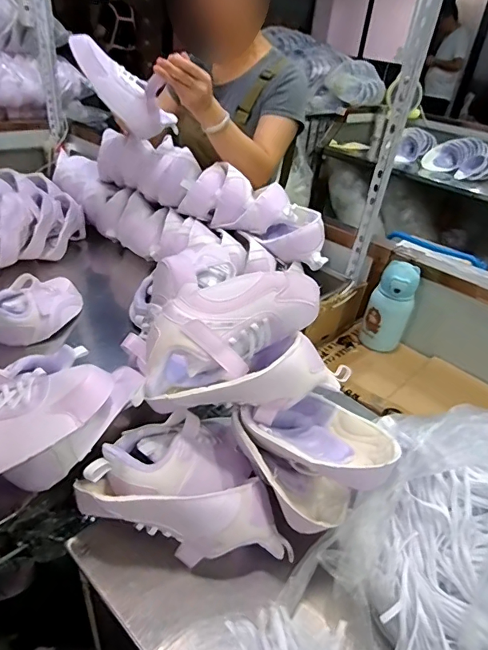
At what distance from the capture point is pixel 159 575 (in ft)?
1.65

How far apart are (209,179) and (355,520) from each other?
0.78 meters

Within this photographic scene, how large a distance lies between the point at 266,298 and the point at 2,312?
481mm

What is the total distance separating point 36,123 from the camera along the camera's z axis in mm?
1582

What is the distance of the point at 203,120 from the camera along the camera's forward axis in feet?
3.08

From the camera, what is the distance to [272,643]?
0.30 m

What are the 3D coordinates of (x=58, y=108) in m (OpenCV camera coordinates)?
(-0.638, -0.739, 1.593)

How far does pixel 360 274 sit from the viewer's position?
3.084ft

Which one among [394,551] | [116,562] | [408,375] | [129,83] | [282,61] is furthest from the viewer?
[282,61]

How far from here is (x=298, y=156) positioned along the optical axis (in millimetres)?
2765

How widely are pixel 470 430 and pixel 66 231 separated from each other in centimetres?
98.0

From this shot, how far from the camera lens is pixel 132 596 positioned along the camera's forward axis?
1.554 ft

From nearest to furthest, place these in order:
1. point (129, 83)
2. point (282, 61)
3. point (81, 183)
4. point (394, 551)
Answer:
point (394, 551)
point (129, 83)
point (282, 61)
point (81, 183)

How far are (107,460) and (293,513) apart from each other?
211 mm

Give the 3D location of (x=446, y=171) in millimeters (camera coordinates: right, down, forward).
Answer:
(1108, -829, 2478)

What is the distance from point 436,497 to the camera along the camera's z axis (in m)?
0.47

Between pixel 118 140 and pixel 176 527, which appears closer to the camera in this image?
pixel 176 527

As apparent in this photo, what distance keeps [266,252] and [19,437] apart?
60.8 centimetres

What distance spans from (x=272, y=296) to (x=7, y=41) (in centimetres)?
151.4

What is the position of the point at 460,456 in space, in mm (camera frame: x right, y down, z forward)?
(217, 132, 436)

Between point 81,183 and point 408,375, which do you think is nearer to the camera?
point 408,375

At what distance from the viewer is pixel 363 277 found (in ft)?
3.13
